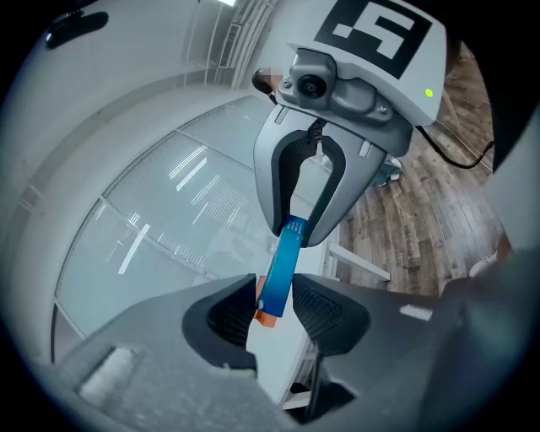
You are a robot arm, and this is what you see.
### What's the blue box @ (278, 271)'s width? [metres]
0.019 m.

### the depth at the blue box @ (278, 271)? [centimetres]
9.7 cm.

